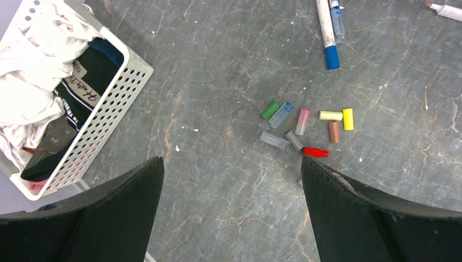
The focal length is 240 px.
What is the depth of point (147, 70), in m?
0.387
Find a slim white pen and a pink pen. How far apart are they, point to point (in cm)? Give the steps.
Slim white pen: at (332, 62), depth ≈ 33.2 cm
Pink pen: at (303, 111), depth ≈ 34.7 cm
Gap across the image ≈ 7.8 cm
Depth gap = 34.7 − 33.2 = 1.5 cm
Distance = √(gap across the image² + depth gap²) = √(7.8² + 1.5²) = 7.9 cm
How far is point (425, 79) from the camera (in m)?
0.317
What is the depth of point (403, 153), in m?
0.327
